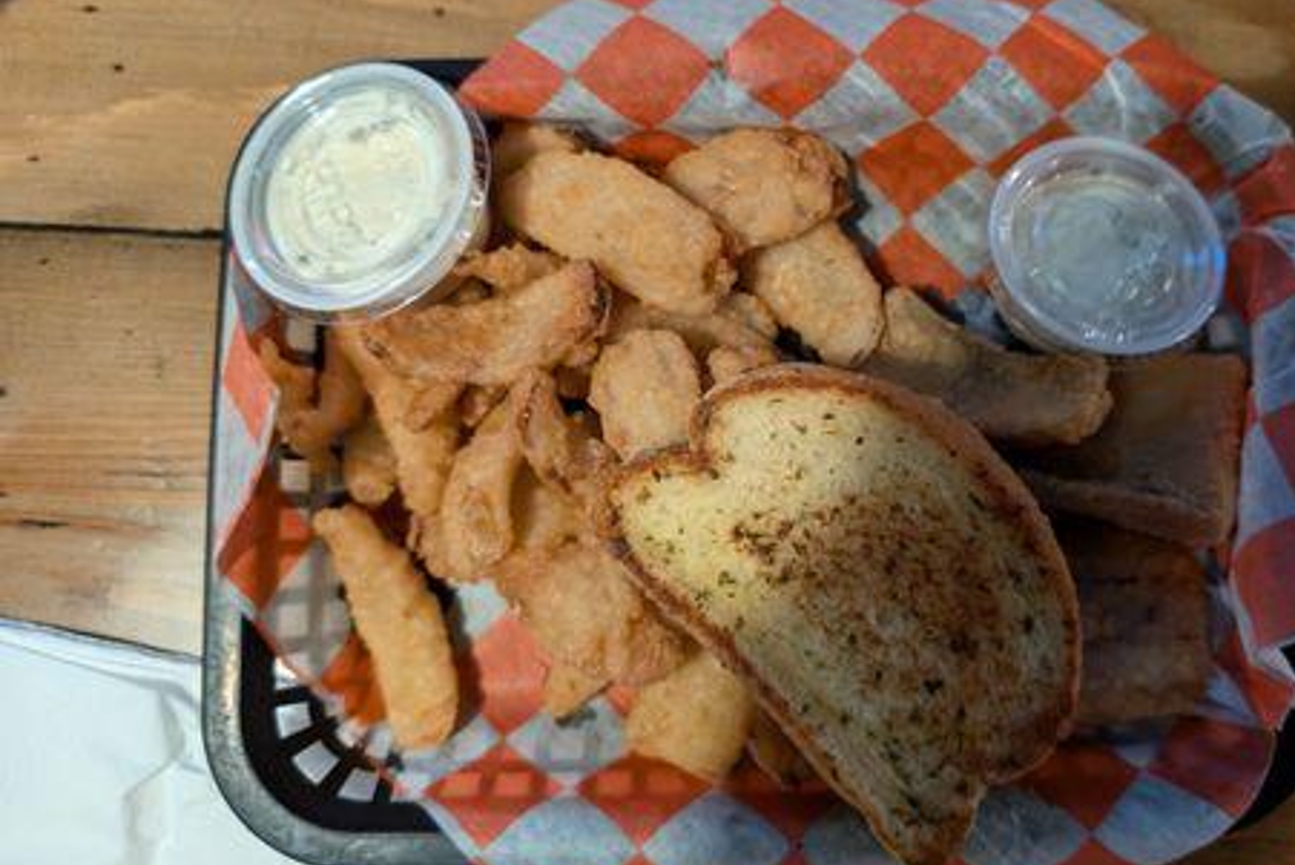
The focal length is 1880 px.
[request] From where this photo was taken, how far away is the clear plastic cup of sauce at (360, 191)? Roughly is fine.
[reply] Approx. 470 mm.
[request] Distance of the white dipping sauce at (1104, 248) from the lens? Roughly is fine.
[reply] Approx. 495 mm.
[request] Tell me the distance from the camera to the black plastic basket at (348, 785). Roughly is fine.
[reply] Approx. 460 mm.
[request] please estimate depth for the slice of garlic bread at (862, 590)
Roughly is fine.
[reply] Approx. 439 mm.
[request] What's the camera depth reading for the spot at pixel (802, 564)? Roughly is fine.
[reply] Approx. 443 mm.
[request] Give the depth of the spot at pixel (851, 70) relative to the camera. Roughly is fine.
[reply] Approx. 489 mm.
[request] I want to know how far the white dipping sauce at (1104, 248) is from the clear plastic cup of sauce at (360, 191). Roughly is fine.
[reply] Approx. 193 mm.
